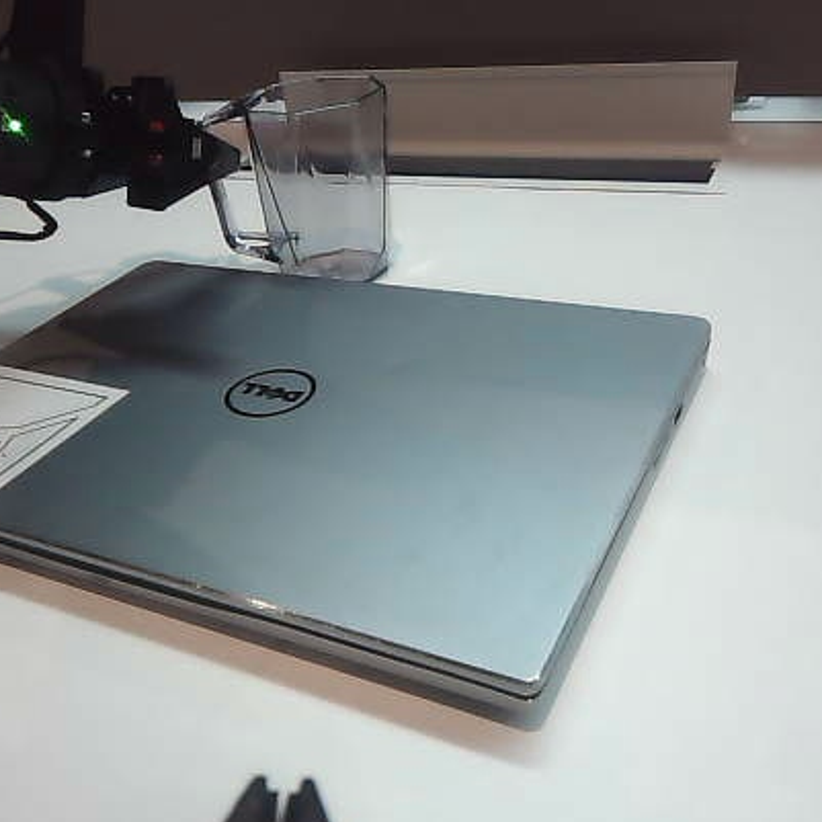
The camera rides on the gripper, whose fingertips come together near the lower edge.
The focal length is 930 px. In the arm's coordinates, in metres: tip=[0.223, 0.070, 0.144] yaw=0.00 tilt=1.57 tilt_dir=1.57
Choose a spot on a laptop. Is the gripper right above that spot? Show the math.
Laptop: at (386, 482)
Spot straight below the gripper: below the image
Gap right in the image ≈ -0.002 m
Gap up in the image ≈ 0.224 m
Image right, in the arm's axes = (cos(yaw), sin(yaw)) = (cos(0.00), sin(0.00)) = (1.000, 0.000)
Image up, in the arm's axes = (-sin(yaw), cos(yaw)) = (0.000, 1.000)
Move = gap right × image right + gap up × image up = -0.002 × (1.000, 0.000) + 0.224 × (0.000, 1.000) = (-0.002, 0.224) m
Target = tip + move = (0.223, 0.070) + (-0.002, 0.224) = (0.221, 0.294) m
Length of the move = √((-0.002)² + 0.224²) = 0.224 m
Lined up (within 0.02 m)? 0.224 ≥ 0.02, so no
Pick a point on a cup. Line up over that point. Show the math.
Cup: at (316, 130)
Spot straight below the gripper: below the image
Gap right in the image ≈ -0.033 m
Gap up in the image ≈ 0.436 m
Image right, in the arm's axes = (cos(yaw), sin(yaw)) = (cos(0.00), sin(0.00)) = (1.000, 0.000)
Image up, in the arm's axes = (-sin(yaw), cos(yaw)) = (0.000, 1.000)
Move = gap right × image right + gap up × image up = -0.033 × (1.000, 0.000) + 0.436 × (0.000, 1.000) = (-0.033, 0.436) m
Target = tip + move = (0.223, 0.070) + (-0.033, 0.436) = (0.190, 0.506) m
Length of the move = √((-0.033)² + 0.436²) = 0.437 m
Lined up to begin with (within 0.02 m)? 0.437 ≥ 0.02, so no
